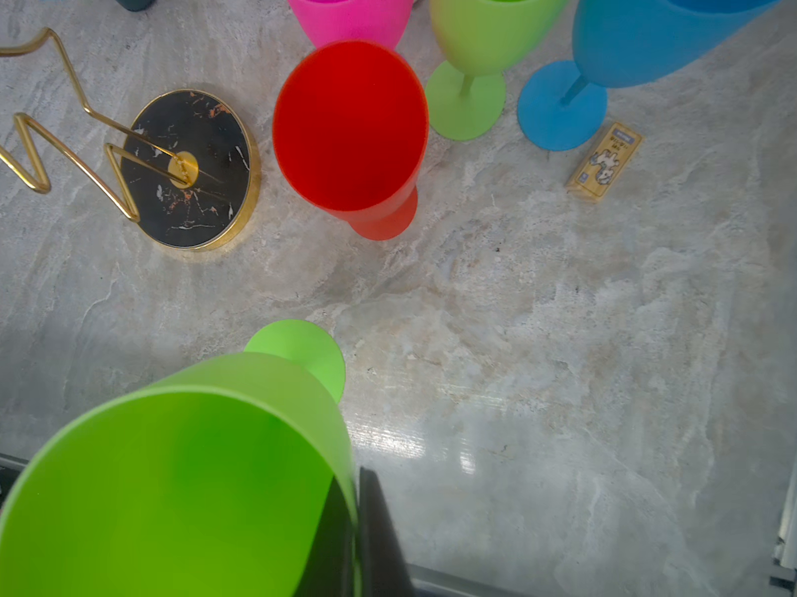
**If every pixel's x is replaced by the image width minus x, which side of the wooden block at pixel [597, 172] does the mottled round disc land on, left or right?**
right

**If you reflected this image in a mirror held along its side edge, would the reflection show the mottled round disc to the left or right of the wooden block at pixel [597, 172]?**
right

